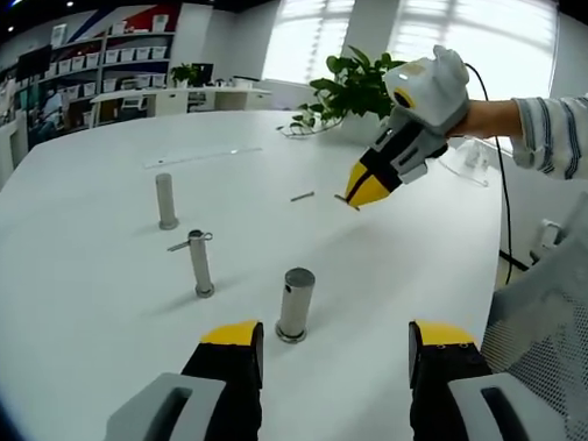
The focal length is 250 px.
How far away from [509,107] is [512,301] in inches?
9.35

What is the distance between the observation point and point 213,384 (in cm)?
6.2

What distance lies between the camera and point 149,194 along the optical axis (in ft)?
1.111

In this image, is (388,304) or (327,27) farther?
(327,27)

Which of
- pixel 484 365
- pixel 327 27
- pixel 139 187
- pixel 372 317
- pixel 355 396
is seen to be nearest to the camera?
pixel 484 365

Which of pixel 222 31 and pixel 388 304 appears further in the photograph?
pixel 222 31

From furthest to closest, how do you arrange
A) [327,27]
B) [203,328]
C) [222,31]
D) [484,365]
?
1. [222,31]
2. [327,27]
3. [203,328]
4. [484,365]

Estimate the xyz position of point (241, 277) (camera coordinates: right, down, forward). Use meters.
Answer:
(-0.052, 0.056, 0.235)

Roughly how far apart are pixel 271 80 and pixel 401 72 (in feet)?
13.510

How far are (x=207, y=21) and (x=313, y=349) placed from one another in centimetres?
599.5

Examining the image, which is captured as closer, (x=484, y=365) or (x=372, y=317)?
(x=484, y=365)

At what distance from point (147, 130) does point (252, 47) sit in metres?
4.465

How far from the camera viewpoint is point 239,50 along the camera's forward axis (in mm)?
4207

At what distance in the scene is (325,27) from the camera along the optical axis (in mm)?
2667

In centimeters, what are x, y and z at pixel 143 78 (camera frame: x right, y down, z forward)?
(-311.5, -272.5, 362.2)

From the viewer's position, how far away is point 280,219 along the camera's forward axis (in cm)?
33.6

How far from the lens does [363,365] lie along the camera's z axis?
0.165 m

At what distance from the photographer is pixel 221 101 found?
11.457 ft

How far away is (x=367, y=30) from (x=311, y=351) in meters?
3.139

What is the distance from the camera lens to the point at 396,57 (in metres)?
2.042

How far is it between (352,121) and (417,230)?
0.549m

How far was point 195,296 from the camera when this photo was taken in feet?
0.674

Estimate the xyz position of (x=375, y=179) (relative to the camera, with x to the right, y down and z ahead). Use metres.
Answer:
(0.087, -0.044, 0.253)
